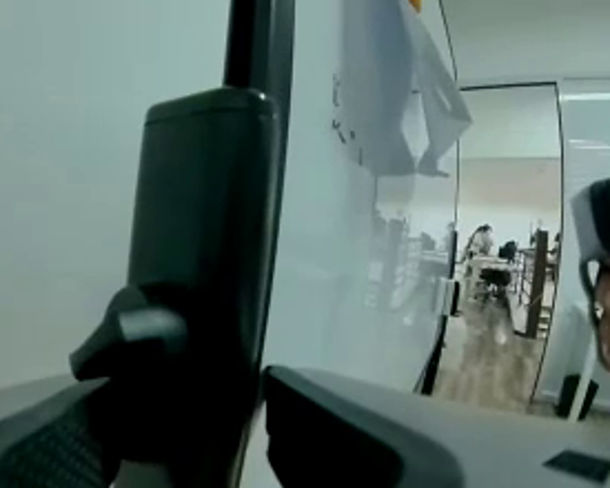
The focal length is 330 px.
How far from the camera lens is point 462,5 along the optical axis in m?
2.535

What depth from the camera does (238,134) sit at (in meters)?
0.076

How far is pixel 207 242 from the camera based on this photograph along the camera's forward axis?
78 millimetres

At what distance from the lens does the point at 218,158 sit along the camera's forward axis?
0.250 ft
